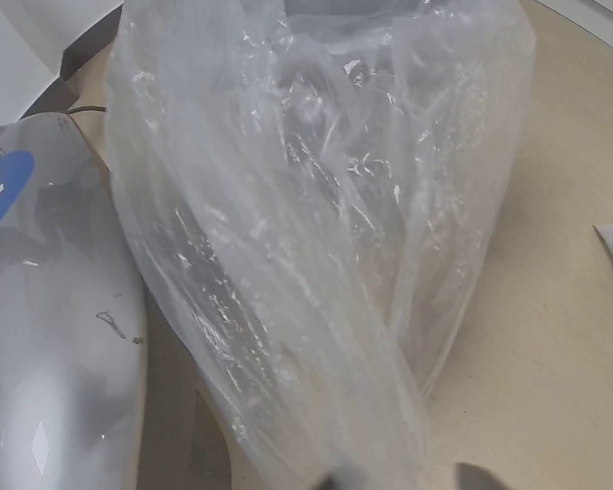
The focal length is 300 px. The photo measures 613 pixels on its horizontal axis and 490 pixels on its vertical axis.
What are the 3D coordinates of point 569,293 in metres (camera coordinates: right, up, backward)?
(0.291, -0.042, -0.250)

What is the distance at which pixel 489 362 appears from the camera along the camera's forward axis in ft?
0.823

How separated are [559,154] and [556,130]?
0.050 m

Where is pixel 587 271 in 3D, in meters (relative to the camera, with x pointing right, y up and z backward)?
(0.323, -0.015, -0.253)

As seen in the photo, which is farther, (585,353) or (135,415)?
(585,353)

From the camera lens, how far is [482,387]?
0.243 meters

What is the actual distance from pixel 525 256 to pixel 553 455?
23.1 centimetres

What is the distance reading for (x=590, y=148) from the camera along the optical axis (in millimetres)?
322

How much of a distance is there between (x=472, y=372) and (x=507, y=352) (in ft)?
0.144

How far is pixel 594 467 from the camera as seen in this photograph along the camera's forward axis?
0.160m

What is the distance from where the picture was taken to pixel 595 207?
282 millimetres

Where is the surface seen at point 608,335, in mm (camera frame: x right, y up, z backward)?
(332, -87, -214)

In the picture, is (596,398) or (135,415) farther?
(596,398)

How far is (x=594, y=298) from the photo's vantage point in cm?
23.8

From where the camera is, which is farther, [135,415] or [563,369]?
[563,369]

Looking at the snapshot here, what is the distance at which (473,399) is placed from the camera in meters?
0.240

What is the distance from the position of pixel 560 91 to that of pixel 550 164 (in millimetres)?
194

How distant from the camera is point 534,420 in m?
0.209

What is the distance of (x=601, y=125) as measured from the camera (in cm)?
33.5

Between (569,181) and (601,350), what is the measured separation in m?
0.233

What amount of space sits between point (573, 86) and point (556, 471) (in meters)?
0.618
